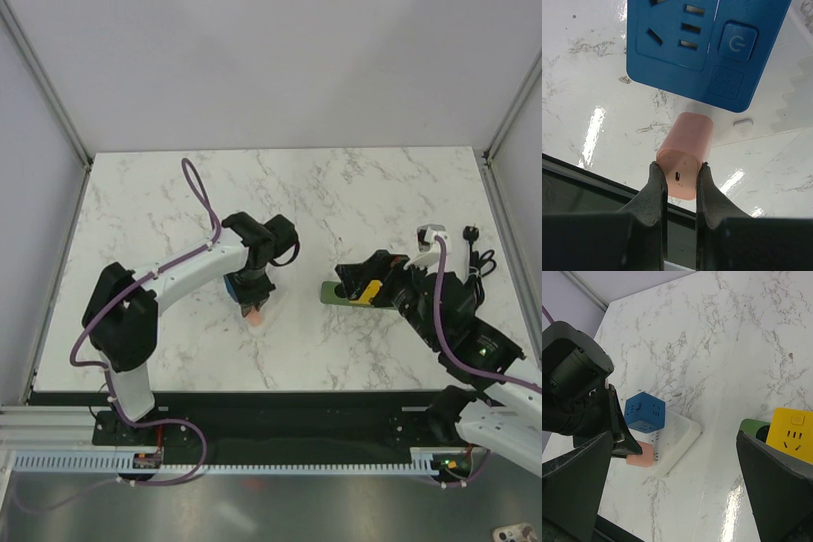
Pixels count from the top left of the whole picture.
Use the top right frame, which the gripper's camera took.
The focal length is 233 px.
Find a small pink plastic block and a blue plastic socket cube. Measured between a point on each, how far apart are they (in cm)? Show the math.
Small pink plastic block: at (685, 148), depth ≈ 13.3 cm
Blue plastic socket cube: at (707, 46), depth ≈ 9.0 cm
Offset in the image plane ≈ 4.1 cm
Depth offset = 13.3 − 9.0 = 4.3 cm
Total distance = √(offset in the image plane² + depth offset²) = √(4.1² + 4.3²) = 5.9 cm
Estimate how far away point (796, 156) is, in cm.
23.9
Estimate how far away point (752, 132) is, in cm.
16.6
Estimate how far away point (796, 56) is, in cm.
13.0
